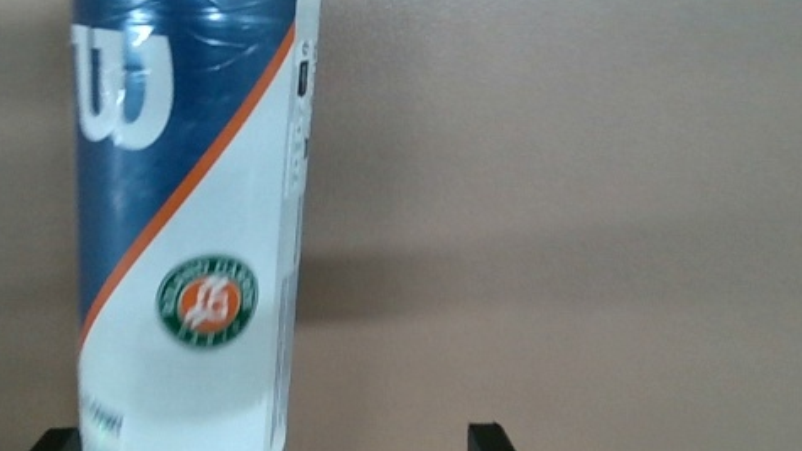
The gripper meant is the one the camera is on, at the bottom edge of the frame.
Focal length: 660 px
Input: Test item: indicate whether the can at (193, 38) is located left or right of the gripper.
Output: left
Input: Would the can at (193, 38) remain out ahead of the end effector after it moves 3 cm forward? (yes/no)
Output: no
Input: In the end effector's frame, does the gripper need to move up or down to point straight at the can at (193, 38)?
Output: up
